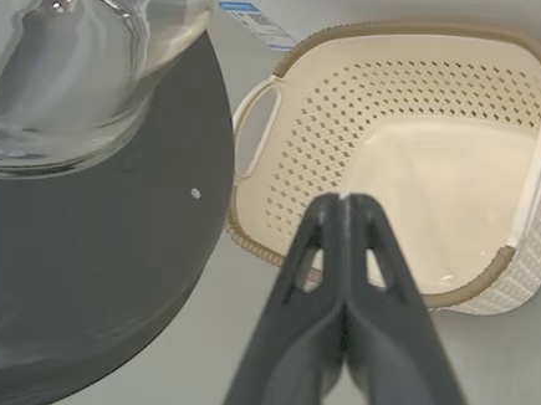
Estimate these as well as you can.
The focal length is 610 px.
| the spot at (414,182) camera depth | 54.2 cm |
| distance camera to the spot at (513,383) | 43.3 cm |
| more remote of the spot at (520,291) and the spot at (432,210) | the spot at (432,210) |
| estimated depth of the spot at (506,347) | 44.6 cm |
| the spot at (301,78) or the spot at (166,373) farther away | the spot at (166,373) |
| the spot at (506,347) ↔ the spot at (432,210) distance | 13.0 cm |
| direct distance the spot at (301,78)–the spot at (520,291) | 23.7 cm |
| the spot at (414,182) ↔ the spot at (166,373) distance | 33.9 cm |
